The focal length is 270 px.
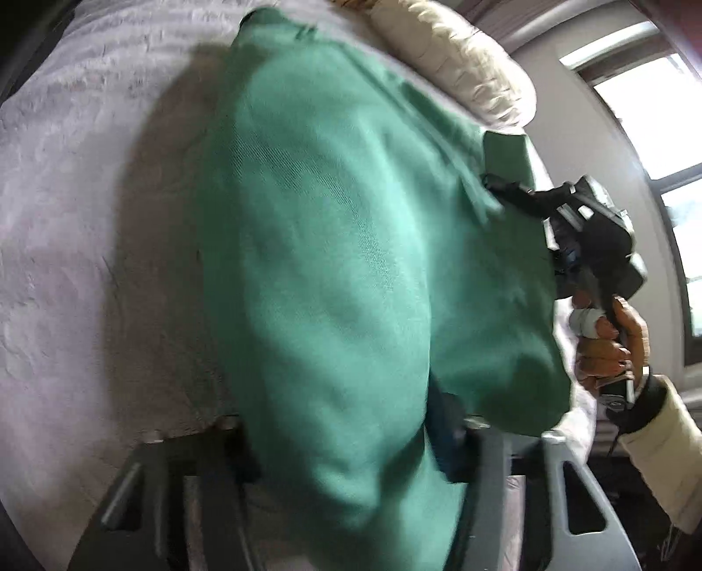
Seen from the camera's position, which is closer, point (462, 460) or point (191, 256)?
point (462, 460)

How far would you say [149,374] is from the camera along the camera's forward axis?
0.304ft

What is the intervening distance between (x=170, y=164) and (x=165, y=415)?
124mm

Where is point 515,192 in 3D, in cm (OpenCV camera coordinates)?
(13.1, -8.6, 17.6)

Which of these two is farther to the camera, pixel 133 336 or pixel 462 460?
pixel 133 336

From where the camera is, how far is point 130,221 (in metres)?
0.092

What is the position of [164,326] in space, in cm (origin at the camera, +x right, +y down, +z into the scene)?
(-8.1, 1.2, 9.8)

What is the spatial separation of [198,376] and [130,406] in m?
0.040

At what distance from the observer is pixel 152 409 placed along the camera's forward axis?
9.1 centimetres

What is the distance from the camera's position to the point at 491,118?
0.339 meters

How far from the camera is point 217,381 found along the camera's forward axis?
108 millimetres

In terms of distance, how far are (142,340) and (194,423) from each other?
0.144ft

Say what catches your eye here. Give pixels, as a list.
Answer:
- pillow [461,74]
- garment [333,263]
- sleeve [662,465]

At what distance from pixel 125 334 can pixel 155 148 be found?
0.321ft

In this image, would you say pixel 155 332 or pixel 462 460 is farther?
pixel 155 332

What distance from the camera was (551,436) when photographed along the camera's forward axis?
0.061 metres

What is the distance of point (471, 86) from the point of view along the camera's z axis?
0.936 ft

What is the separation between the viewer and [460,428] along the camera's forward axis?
0.237 feet
